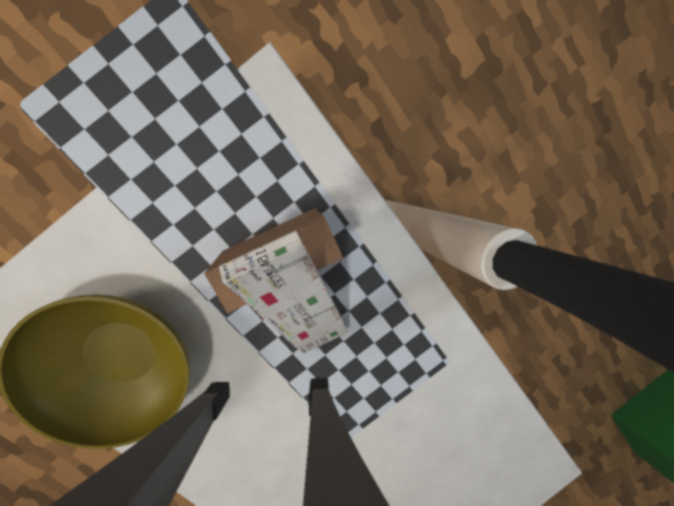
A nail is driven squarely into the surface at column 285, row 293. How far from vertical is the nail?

approx. 40°

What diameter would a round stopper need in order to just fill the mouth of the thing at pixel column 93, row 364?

approx. 18.4 centimetres

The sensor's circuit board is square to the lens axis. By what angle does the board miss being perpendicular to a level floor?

approx. 74°

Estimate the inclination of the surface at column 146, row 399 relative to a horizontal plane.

approx. 33°

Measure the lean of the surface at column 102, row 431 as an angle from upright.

approx. 28°

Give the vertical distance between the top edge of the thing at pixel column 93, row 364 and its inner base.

approx. 5.0 centimetres

